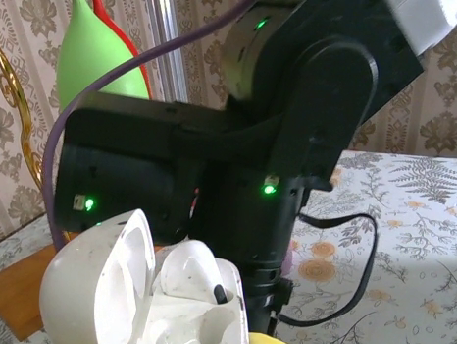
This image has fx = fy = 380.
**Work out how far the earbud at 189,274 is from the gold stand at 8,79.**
35.3cm

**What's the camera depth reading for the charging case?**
6.3cm

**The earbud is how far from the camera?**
8.3cm

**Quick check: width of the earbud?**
1.3cm

